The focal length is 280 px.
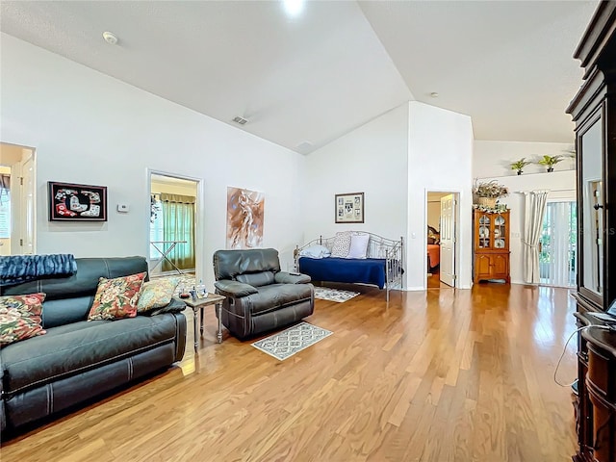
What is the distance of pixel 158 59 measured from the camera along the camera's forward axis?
3.40 meters

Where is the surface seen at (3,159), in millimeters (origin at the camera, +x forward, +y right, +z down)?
(3689, -3962, -933)

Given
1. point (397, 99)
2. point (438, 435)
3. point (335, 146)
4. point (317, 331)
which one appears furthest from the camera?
point (335, 146)

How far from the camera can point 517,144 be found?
671 centimetres

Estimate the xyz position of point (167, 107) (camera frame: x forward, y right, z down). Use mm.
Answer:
(4203, -2075, -1832)

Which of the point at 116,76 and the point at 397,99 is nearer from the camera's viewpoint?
the point at 116,76

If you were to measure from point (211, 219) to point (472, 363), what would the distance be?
418 centimetres

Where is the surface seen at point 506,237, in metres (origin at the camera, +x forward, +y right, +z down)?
(6.48, 4.54, 0.14)

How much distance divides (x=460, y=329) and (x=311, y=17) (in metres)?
4.11

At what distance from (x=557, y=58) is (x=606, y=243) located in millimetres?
3591

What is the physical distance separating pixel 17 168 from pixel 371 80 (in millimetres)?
5239

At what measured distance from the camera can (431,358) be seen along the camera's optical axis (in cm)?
273

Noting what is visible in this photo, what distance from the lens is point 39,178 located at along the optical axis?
10.2ft

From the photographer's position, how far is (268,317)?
3234 millimetres

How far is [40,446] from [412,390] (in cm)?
241

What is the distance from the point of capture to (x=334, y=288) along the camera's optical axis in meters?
6.00

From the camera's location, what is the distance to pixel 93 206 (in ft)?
11.4

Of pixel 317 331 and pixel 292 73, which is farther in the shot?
pixel 292 73

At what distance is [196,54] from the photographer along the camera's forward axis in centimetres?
343

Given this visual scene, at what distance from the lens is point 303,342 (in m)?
3.10

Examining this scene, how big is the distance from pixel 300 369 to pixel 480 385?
4.80 ft

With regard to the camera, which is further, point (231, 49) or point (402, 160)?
point (402, 160)

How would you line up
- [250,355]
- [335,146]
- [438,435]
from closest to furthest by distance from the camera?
1. [438,435]
2. [250,355]
3. [335,146]
